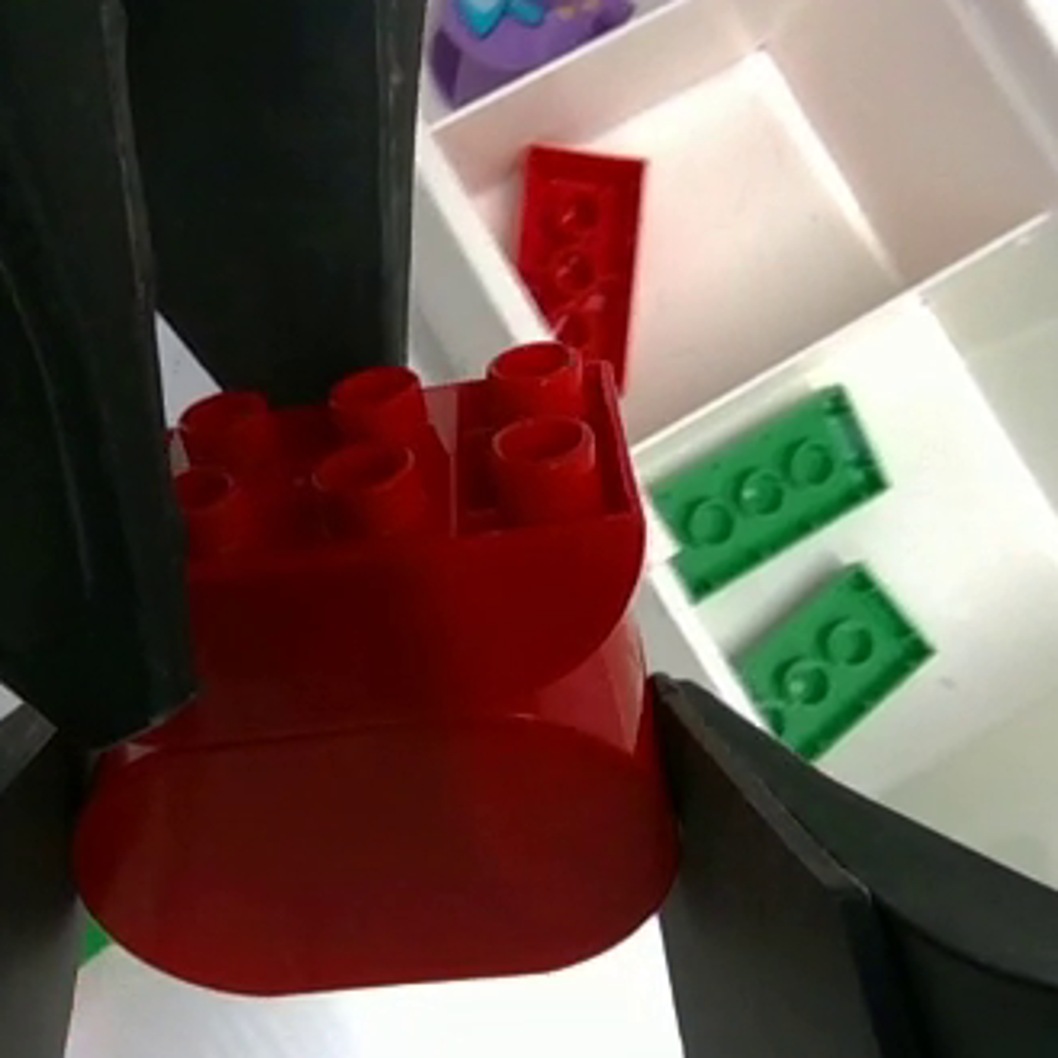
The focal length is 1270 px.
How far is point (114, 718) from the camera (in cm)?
10.8
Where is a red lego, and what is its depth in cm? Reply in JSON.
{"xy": [410, 786], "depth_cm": 12.4}
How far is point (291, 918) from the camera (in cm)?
13.5
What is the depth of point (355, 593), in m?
0.113
